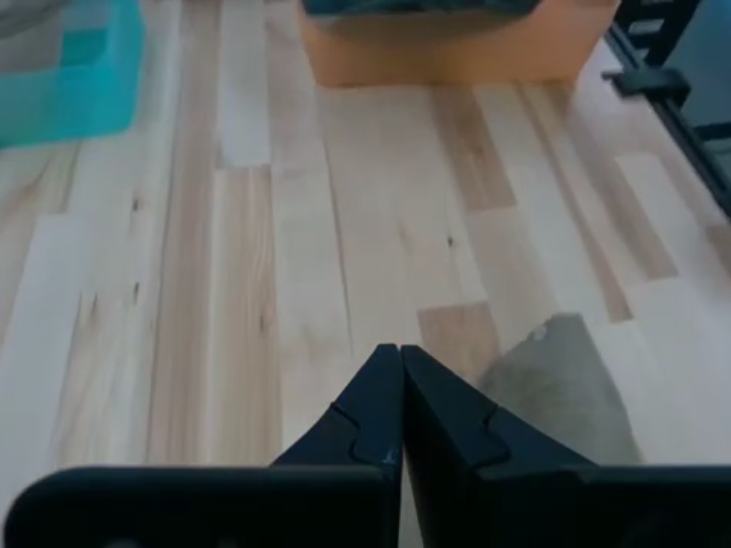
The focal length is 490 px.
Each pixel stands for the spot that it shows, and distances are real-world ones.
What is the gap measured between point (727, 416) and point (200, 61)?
49.5 cm

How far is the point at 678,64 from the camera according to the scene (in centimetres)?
185.8

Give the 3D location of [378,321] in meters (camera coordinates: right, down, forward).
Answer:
(0.008, 0.030, 0.311)

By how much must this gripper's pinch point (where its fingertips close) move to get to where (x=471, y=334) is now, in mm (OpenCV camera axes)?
(56, 17, 196)

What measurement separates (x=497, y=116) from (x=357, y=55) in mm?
127

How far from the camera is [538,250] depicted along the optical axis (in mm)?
339

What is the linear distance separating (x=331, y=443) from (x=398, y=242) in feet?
0.943

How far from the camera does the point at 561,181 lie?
1.223 feet

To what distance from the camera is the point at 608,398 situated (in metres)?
0.218

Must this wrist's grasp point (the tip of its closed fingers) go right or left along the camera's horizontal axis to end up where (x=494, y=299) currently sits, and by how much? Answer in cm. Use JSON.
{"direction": "right", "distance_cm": 7.4}

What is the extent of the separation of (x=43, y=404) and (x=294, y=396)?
0.149m

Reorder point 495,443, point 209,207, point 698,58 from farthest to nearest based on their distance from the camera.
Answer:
point 698,58
point 209,207
point 495,443

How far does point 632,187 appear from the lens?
368mm

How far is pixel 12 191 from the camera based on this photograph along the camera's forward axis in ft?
1.243

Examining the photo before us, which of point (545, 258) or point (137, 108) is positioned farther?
point (137, 108)

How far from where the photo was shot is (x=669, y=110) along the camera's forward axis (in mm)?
415

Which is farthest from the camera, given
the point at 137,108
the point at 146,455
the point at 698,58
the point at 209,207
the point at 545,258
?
the point at 698,58

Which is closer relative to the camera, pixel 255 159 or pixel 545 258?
pixel 545 258

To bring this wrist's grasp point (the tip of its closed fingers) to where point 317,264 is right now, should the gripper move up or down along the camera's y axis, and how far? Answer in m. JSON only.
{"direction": "up", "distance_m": 0.027}

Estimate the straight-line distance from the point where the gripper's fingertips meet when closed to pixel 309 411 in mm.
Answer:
185

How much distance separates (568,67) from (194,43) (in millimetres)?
351

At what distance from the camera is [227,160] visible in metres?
0.392

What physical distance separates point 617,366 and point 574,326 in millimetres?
73

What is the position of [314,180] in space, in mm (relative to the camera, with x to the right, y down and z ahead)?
(-39, -72, 379)

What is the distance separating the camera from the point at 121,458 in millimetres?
268

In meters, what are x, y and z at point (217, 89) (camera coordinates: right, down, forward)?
(-0.134, -0.166, 0.442)

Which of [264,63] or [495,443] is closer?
[495,443]
